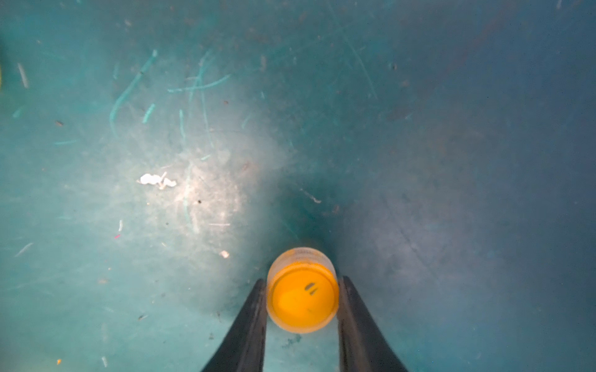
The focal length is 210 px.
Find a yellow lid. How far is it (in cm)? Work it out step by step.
Pixel: (303, 290)
Opposite edges: (267, 290), (338, 290)
Size in the image = 338 − 267 = 71 px
True size ≈ 3.0 cm
Distance = focal length × true size / size in the image = 210 × 3.0 / 71 = 8.9 cm
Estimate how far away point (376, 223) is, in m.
0.10
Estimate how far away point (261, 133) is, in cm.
9.0
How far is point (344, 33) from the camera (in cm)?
8.4
